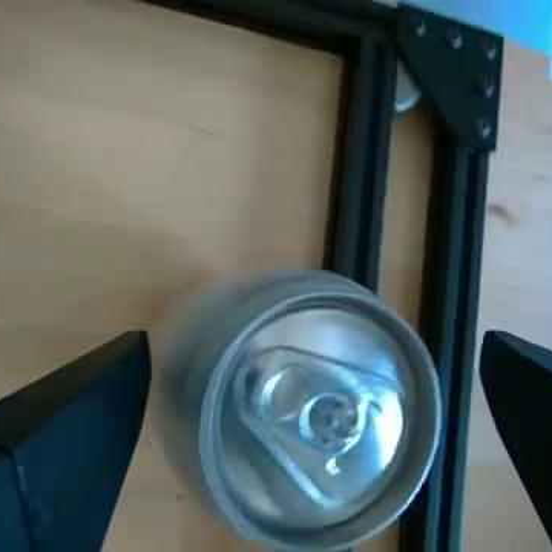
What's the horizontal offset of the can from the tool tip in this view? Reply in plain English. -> Maybe 0.5 cm to the left.
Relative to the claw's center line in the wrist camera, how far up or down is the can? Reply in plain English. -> Estimate: 0.9 cm down.
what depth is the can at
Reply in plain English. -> Close to 10.9 cm.
